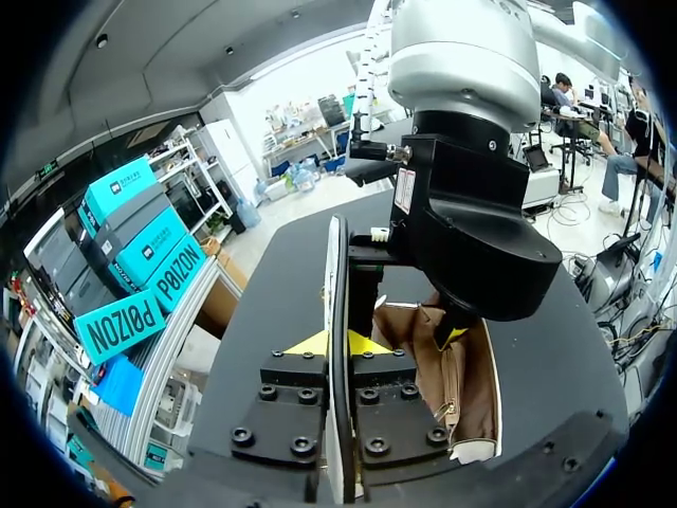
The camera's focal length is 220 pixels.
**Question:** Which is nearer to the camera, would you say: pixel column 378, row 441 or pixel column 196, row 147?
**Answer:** pixel column 378, row 441

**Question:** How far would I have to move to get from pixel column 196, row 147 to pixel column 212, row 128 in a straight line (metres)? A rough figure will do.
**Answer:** 0.5m

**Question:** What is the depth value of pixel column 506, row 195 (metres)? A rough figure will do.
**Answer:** 0.1m

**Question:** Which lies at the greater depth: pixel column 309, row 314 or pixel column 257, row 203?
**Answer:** pixel column 257, row 203

